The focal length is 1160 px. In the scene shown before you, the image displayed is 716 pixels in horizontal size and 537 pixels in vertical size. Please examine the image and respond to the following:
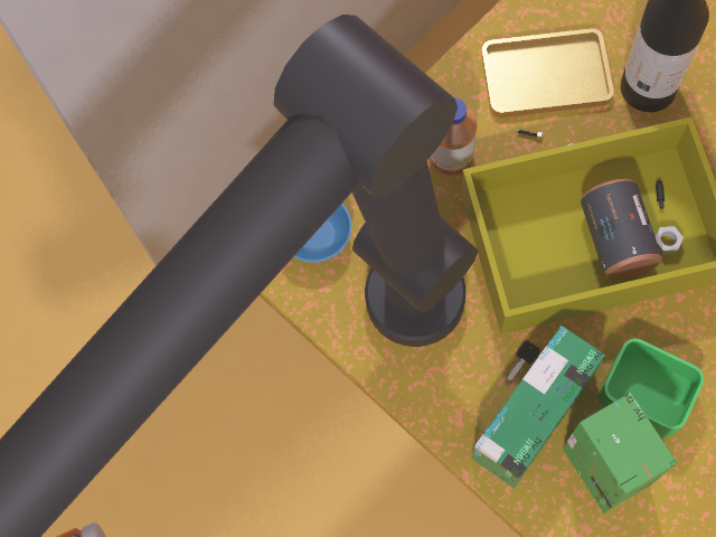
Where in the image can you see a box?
[537, 406]

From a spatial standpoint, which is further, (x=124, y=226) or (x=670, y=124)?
(x=124, y=226)

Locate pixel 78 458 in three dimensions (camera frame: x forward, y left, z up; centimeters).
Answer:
(87.5, 21.0, -14.3)

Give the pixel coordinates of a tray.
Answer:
(547, 73)

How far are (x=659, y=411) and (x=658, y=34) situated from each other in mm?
457

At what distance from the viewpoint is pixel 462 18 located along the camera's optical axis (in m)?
2.344

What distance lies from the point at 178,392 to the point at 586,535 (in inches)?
37.72

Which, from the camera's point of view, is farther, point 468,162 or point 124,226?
point 124,226

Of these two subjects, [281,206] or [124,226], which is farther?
[124,226]

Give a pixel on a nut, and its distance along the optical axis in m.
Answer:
(674, 235), 1.477 m

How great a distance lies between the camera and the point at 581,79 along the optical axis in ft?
5.148

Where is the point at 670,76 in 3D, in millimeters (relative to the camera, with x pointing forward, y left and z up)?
(1460, -396, 243)

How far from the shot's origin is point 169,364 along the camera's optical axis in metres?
0.875

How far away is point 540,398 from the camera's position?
1.338 metres

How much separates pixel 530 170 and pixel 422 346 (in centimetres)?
26.7

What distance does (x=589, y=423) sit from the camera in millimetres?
1256

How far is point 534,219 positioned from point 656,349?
9.29 inches

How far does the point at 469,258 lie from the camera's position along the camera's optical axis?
4.257ft

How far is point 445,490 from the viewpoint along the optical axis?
2.031 metres

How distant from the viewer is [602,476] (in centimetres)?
128.6
